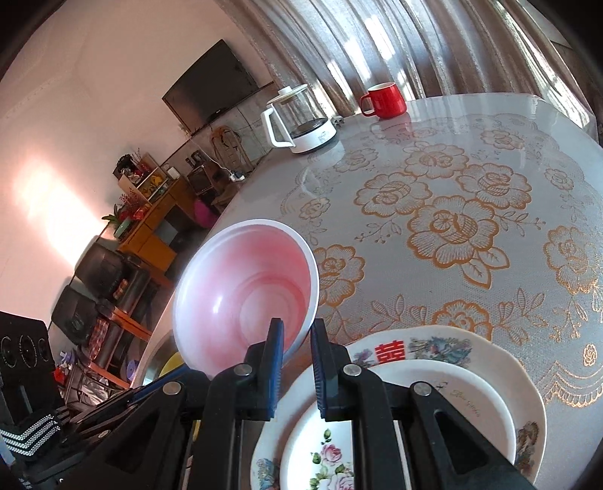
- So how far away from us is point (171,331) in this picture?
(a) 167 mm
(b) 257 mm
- b
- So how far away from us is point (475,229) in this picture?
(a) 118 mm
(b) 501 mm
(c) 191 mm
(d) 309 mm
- c
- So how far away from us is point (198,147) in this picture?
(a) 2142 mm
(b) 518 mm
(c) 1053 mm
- a
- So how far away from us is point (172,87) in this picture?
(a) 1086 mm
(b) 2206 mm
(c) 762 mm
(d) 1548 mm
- d
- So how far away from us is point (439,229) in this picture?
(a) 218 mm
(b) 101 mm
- a
